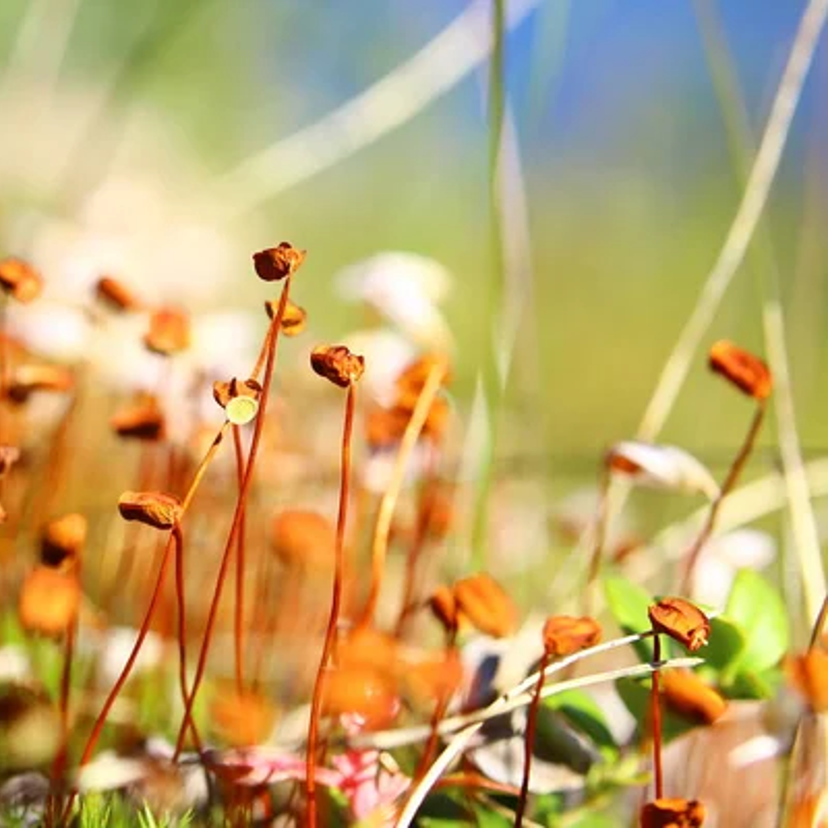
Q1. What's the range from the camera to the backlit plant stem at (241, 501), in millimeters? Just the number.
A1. 134

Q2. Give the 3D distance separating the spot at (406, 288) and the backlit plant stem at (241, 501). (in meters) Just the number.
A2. 0.051

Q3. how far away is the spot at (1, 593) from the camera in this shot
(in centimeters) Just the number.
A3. 18.2

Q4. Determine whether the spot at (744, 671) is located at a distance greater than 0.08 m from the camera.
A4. yep

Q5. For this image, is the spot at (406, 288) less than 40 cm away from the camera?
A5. yep

